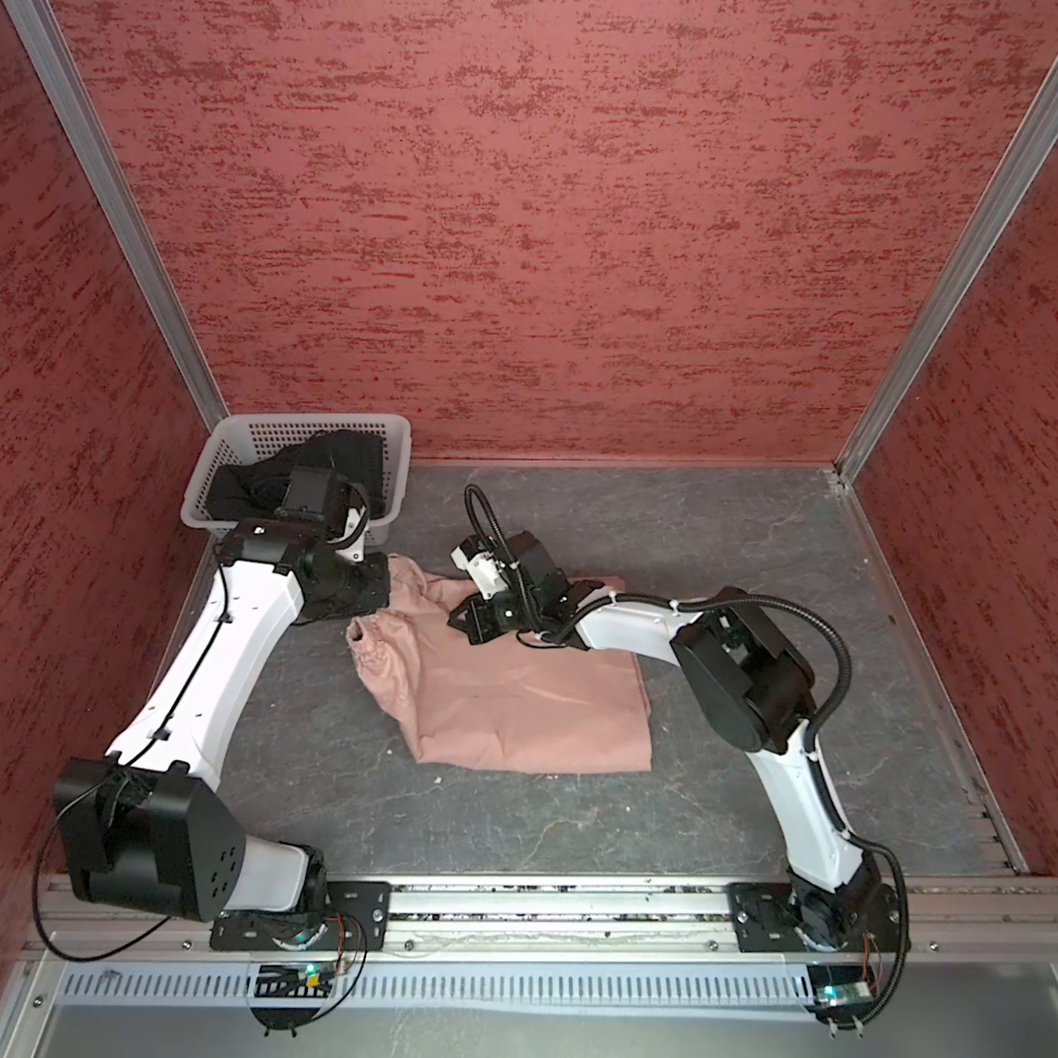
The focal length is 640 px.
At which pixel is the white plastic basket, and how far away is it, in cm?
(237, 440), 116.5 cm
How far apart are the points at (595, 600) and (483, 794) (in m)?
0.333
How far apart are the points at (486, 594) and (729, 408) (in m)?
0.600
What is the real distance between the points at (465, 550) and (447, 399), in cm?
35.6
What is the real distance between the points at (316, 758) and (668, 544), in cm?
66.1
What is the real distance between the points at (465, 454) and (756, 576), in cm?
59.1
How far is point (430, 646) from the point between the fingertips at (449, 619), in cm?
5.0
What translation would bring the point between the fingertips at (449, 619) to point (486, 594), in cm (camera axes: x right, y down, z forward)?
6.0, -4.6, -7.9
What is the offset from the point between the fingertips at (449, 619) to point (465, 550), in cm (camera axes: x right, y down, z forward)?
2.8, -10.6, -5.2
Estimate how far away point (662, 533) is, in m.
1.139
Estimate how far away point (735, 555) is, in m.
1.111
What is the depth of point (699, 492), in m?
1.202
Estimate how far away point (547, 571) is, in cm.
81.0
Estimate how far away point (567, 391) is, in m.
1.126
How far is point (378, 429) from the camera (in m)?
1.176
